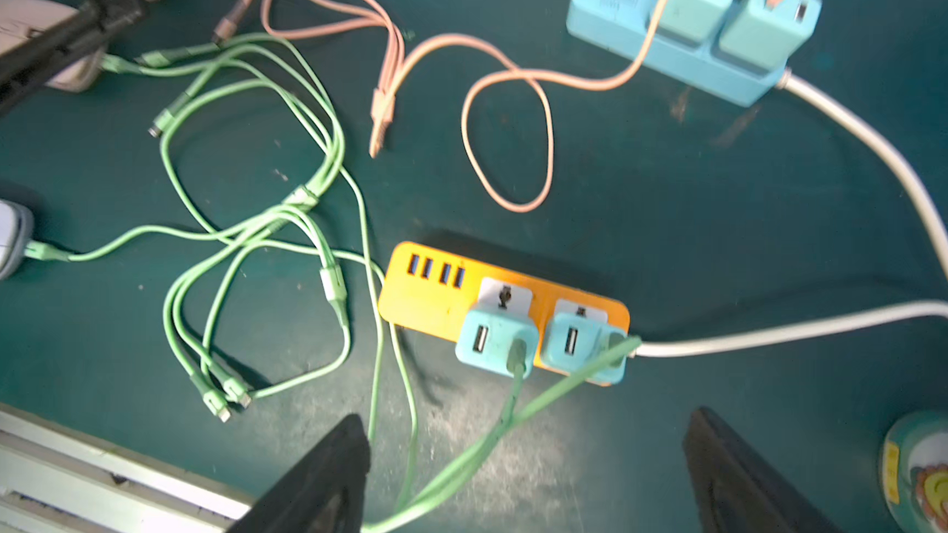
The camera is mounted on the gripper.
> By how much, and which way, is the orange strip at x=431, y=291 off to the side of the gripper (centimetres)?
5.8cm left
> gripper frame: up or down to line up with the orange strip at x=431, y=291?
down
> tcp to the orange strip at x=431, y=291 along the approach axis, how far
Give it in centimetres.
13.3cm
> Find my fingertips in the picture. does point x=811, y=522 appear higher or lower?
lower
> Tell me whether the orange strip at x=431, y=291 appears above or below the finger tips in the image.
above
